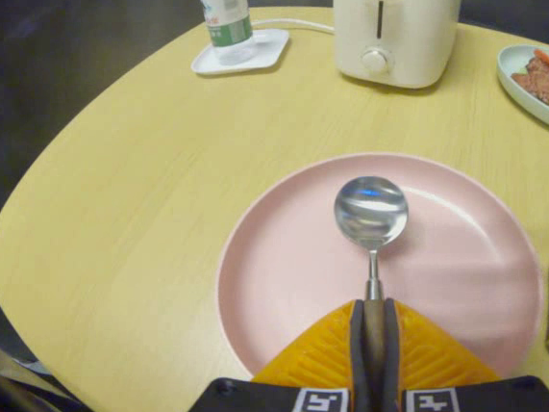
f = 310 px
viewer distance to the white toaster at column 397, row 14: 23.4 cm
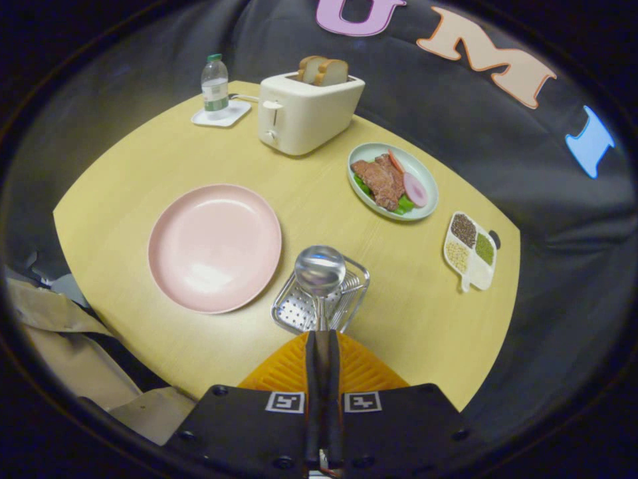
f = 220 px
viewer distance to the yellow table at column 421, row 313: 32.7 cm
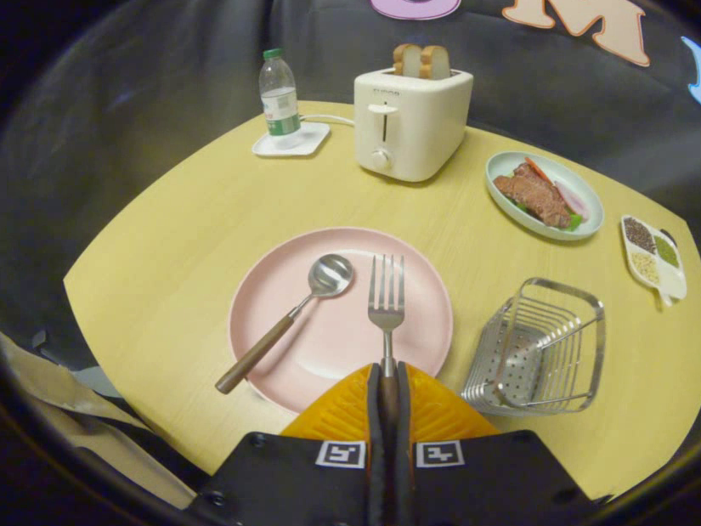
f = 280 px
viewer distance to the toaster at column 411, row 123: 30.1 cm
